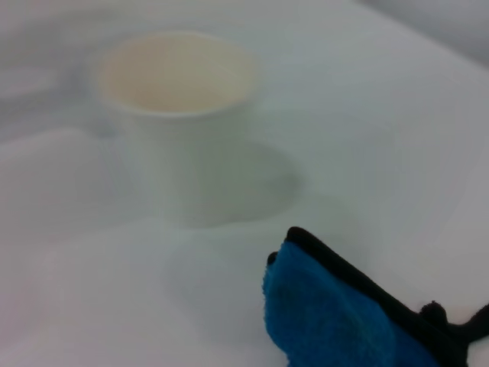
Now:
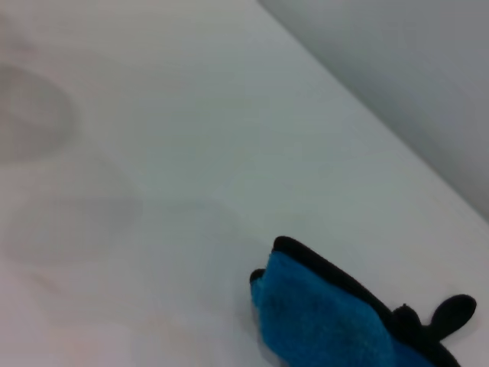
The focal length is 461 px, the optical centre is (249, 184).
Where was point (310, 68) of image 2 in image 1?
[464, 65]
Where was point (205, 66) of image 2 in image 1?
[368, 89]
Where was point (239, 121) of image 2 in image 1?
[416, 132]
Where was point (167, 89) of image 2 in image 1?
[345, 118]
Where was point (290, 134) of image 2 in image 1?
[469, 133]
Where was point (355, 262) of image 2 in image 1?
out of view
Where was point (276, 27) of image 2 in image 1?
[417, 34]
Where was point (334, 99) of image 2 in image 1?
out of view
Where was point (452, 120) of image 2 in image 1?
out of view
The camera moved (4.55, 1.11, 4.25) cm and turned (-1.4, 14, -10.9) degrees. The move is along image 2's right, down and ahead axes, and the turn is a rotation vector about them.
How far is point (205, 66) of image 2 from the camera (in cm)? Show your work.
In image 1: (368, 89)
Lens distortion: small
Without the rotation = (368, 89) rotated by (1.4, -14, 10.9) degrees = (270, 94)
Parallax in x = 270 - 205 = 65 px
Pixels from centre = 270 - 249 = 21 px
Depth = (focal length * move right - pixels from centre * move ahead) / parallax = (461 * 4.55 - 21 * 4.25) / 65 = (2097.55 - 89.25) / 65 = 2008.3 / 65 = 30.9 cm
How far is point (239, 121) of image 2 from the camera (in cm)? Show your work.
In image 1: (416, 132)
Lens distortion: small
Without the rotation = (416, 132) rotated by (1.4, -14, 10.9) degrees = (305, 144)
Parallax in x = 305 - 239 = 66 px
Pixels from centre = 305 - 249 = 56 px
Depth = (focal length * move right - pixels from centre * move ahead) / parallax = (461 * 4.55 - 56 * 4.25) / 66 = (2097.55 - 238) / 66 = 1859.55 / 66 = 28.2 cm
